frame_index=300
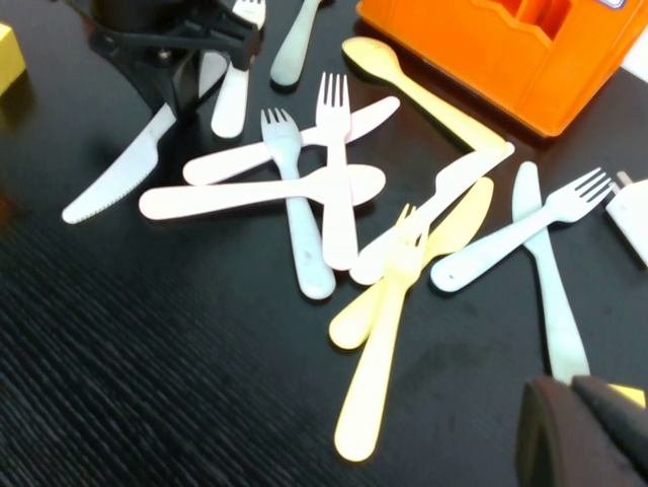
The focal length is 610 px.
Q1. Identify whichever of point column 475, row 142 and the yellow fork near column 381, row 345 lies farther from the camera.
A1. point column 475, row 142

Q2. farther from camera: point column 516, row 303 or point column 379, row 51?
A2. point column 379, row 51

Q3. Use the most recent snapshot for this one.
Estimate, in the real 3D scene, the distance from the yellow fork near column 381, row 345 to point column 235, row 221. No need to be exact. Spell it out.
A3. twelve centimetres

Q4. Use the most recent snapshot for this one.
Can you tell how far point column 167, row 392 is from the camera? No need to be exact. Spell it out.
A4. thirty-three centimetres

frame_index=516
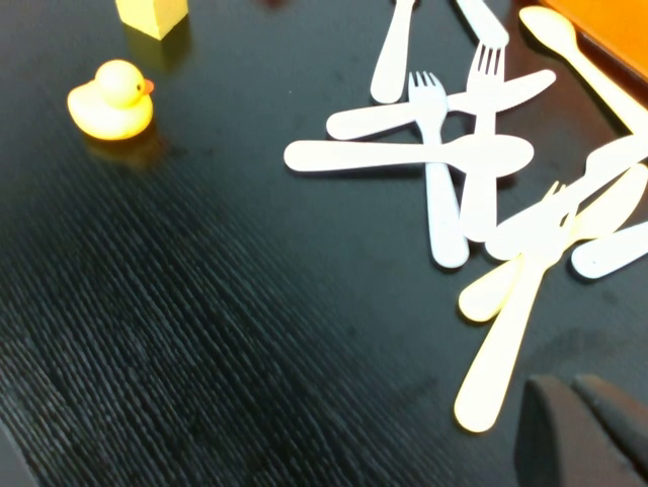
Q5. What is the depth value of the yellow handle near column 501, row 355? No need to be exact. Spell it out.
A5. thirty-three centimetres

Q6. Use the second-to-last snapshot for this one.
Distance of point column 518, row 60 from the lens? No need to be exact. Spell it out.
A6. forty-three centimetres

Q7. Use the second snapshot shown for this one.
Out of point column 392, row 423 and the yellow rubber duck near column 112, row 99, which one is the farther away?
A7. the yellow rubber duck near column 112, row 99

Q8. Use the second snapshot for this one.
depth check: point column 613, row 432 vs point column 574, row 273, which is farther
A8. point column 574, row 273

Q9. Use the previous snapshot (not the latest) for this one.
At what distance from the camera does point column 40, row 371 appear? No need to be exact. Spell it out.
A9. thirty-three centimetres

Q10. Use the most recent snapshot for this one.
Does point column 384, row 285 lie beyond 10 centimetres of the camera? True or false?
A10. true

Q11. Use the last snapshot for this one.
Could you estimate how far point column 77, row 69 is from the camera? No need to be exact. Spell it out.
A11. forty-two centimetres

